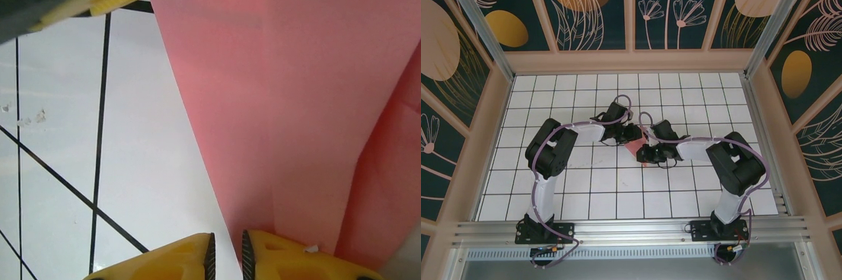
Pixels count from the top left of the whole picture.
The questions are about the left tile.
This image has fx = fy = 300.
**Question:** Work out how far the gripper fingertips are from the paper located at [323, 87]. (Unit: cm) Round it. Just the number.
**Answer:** 5

